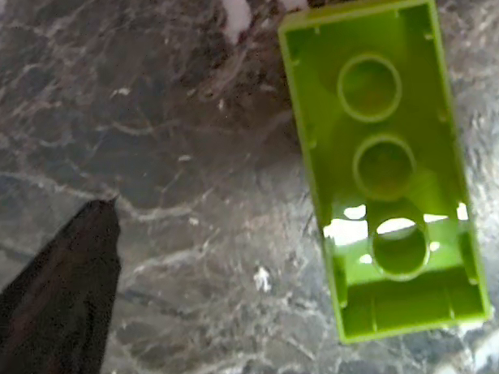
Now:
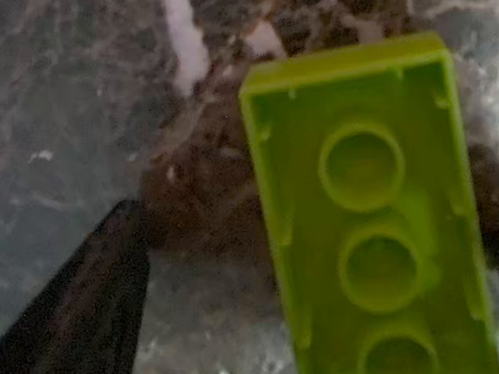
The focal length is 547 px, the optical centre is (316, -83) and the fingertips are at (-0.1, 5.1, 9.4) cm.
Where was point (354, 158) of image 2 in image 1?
[363, 81]
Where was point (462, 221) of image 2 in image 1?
[446, 128]
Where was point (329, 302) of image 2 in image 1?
[345, 194]
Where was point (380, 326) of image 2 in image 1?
[385, 212]
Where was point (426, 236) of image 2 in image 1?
[419, 142]
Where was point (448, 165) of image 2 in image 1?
[435, 86]
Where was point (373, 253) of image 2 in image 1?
[379, 155]
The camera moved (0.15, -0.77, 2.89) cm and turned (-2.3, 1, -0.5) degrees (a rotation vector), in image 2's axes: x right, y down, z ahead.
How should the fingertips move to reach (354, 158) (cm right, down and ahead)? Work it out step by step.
Same point in image 1: (363, 81)
Lens distortion: small
Corrected for the turn = (363, 81) rotated by (2.3, -1, 0.5) degrees = (352, 57)
Shift in y = 57 - 158 = -101 px
Pixels from centre = 57 - (-83) = 140 px
Depth = (focal length * move down - pixels from centre * move ahead) / shift = (547 * (-0.77) - 140 * 2.89) / (-101) = (-421.19 - 404.6) / (-101) = -825.79 / (-101) = 8.2 cm
Right of the camera ~ 0.6 cm
Down from the camera ~ 3.4 cm
Offset = (right, down, depth) - fingertips = (0.6, 3.4, 8.2) - (-0.1, 5.1, 9.4) = (0.7, -1.7, -1.2) cm
Between the fingers? no
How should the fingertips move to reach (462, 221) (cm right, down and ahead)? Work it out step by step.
Same point in image 1: (446, 128)
Lens distortion: small
Corrected for the turn = (446, 128) rotated by (2.3, -1, 0.5) degrees = (432, 103)
Shift in y = 103 - 221 = -118 px
Pixels from centre = 103 - (-83) = 186 px
Depth = (focal length * move down - pixels from centre * move ahead) / shift = (547 * (-0.77) - 186 * 2.89) / (-118) = (-421.19 - 537.54) / (-118) = -958.73 / (-118) = 8.1 cm
Right of the camera ~ 2.2 cm
Down from the camera ~ 4.2 cm
Offset = (right, down, depth) - fingertips = (2.2, 4.2, 8.1) - (-0.1, 5.1, 9.4) = (2.3, -0.9, -1.3) cm
Between the fingers? maybe
